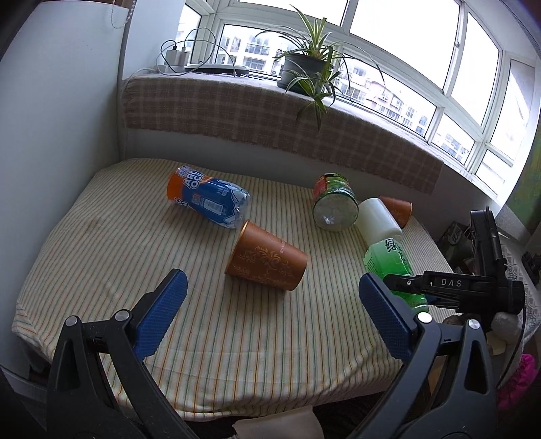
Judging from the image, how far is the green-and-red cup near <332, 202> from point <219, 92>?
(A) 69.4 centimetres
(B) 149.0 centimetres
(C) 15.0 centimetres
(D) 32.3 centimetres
(D)
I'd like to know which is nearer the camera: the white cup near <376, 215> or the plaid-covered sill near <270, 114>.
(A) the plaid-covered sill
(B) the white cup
(B)
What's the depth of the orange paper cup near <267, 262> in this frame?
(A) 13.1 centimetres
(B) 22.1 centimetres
(B)
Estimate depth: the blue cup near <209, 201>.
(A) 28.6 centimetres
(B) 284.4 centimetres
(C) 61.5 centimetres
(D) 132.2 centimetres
(A)
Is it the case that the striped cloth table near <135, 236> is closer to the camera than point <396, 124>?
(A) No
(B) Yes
(B)
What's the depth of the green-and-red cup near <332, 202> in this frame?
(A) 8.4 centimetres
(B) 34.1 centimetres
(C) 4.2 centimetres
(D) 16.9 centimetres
(B)
